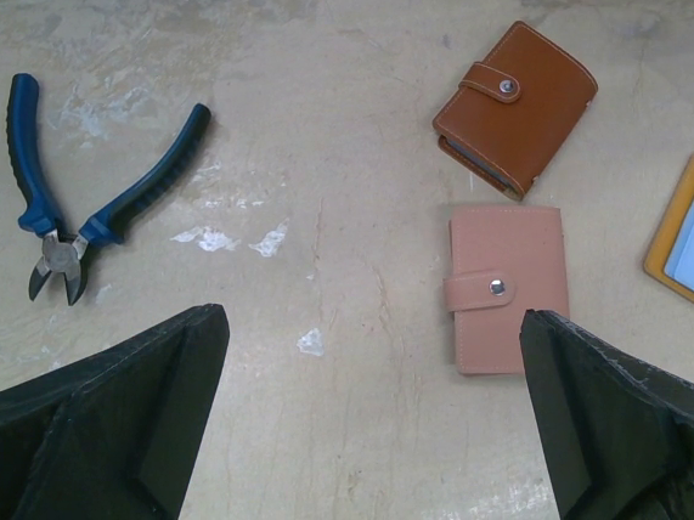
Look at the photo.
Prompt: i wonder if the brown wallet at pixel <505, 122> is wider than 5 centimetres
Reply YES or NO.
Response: YES

